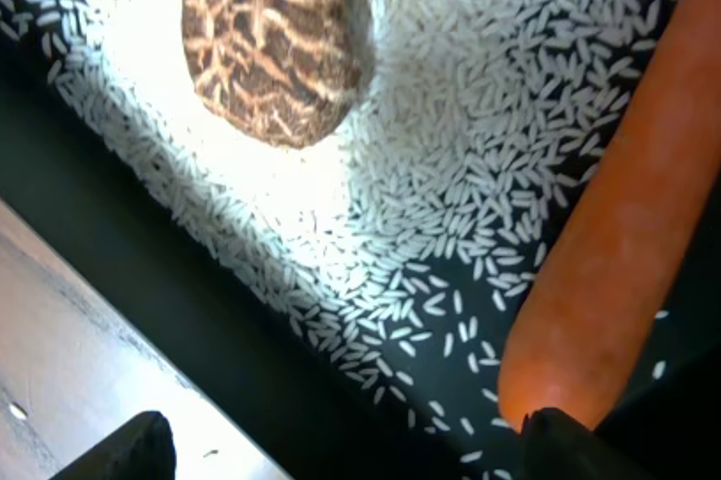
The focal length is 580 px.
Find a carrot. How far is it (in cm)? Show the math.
Position in the image: (585, 316)
Edges: (606, 151), (705, 195)
Apparent size = sqrt((705 - 606)^2 + (195 - 151)^2) = 108 px
Real size: about 2.4 cm
Distance = focal length * real size / apparent size = 580 * 2.4 / 108 = 12.9 cm
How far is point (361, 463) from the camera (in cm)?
16.0
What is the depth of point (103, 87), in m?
0.157
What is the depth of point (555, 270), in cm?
14.4
